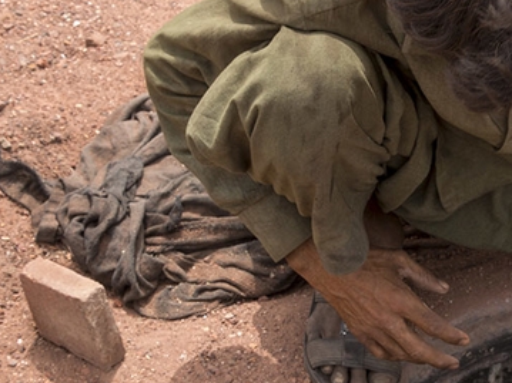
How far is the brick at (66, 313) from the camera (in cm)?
288.3
